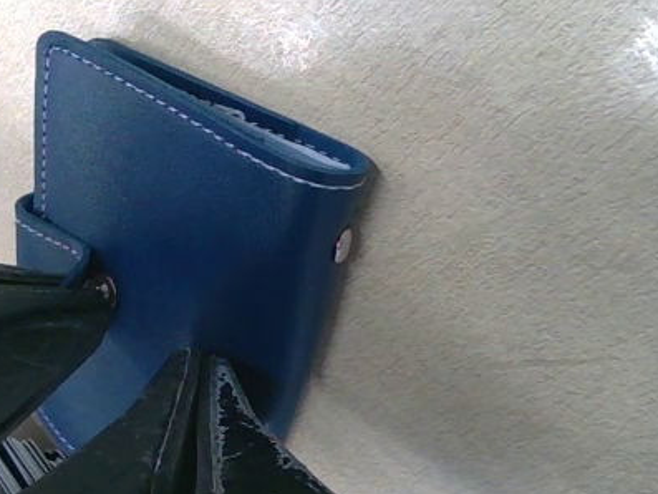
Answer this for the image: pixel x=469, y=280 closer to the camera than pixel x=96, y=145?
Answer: Yep.
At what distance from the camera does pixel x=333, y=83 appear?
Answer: About 12.9 centimetres.
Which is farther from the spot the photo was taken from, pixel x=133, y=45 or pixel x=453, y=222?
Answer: Pixel x=133, y=45.
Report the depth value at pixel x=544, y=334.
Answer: About 12.1 centimetres.
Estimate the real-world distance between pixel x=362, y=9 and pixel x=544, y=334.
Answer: About 6.2 centimetres.
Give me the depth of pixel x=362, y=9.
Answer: About 12.2 centimetres.
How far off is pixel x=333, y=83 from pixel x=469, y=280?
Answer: About 4.2 centimetres.
